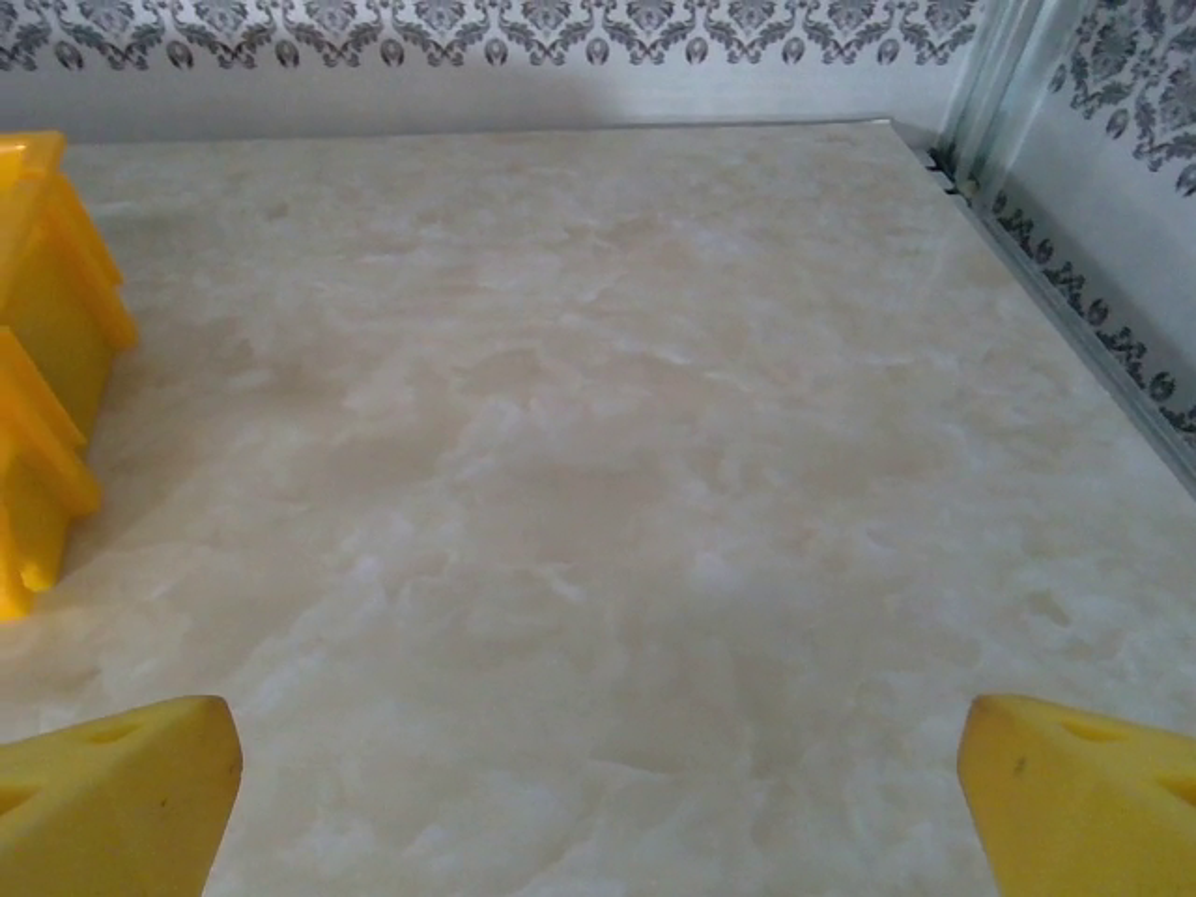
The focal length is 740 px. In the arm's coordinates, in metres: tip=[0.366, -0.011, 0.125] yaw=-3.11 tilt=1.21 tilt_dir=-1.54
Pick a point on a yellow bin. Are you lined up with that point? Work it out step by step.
Yellow bin: pixel (38, 335)
Going straight down, the gripper lands: below the image
Gap right in the image ~ -0.186 m
Gap up in the image ~ 0.158 m
Image right, in the arm's axes = (cos(yaw), sin(yaw)) = (cos(-3.11), sin(-3.11)) = (-1.000, -0.032)
Image up, in the arm's axes = (-sin(yaw), cos(yaw)) = (0.032, -1.000)
Move = gap right * image right + gap up * image up = -0.186 * (-1.000, -0.032) + 0.158 * (0.032, -1.000) = (0.191, -0.152) m
Goal = tip + move = (0.366, -0.011) + (0.191, -0.152) = (0.557, -0.163) m
Length of the move = sqrt(0.191**2 + (-0.152)**2) = 0.244 m
Lined up (within 0.02 m)? 0.244 >= 0.02, so no
